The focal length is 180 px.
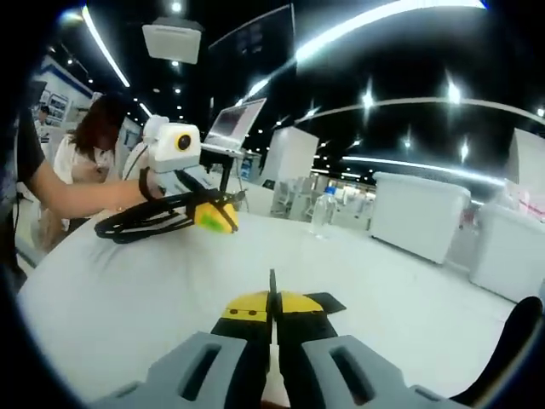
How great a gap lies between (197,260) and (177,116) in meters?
5.973

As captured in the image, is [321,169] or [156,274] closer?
[156,274]

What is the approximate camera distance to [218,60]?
0.710 meters

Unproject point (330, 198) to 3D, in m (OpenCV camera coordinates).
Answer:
(0.139, -0.018, 0.484)

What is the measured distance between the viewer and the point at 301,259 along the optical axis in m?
0.297

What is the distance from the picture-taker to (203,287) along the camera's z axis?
15.1 centimetres

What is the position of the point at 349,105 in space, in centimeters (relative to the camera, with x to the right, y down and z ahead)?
(137.3, -198.5, 299.1)

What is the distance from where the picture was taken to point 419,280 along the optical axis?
28.2cm

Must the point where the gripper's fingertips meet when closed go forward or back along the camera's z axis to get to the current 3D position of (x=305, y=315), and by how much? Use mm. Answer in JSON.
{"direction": "back", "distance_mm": 53}

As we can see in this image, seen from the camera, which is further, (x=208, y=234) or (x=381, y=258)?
(x=381, y=258)

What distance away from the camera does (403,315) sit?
158 millimetres

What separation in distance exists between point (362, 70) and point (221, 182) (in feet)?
9.189

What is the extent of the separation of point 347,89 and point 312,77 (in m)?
0.681

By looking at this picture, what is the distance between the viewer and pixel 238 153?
23.83 inches

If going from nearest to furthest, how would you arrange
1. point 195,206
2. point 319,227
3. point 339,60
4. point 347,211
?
point 195,206 < point 319,227 < point 339,60 < point 347,211

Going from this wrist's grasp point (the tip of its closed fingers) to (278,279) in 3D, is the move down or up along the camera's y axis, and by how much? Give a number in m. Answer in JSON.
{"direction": "down", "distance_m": 0.037}

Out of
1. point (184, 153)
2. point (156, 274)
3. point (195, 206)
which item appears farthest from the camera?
point (184, 153)

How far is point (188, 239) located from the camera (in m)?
0.247

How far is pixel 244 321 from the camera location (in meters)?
0.068

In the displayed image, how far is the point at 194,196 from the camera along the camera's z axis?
0.203 metres

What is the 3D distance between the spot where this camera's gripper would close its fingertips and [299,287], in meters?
0.087

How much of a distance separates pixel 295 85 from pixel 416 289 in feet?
12.530

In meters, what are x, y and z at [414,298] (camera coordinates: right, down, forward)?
(0.220, 0.153, 0.205)

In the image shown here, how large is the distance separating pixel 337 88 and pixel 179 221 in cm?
349.6

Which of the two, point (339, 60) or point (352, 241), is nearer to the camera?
point (352, 241)

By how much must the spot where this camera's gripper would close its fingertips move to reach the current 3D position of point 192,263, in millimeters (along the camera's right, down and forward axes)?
(-114, 13, 58)

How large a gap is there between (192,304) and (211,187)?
15.5 centimetres
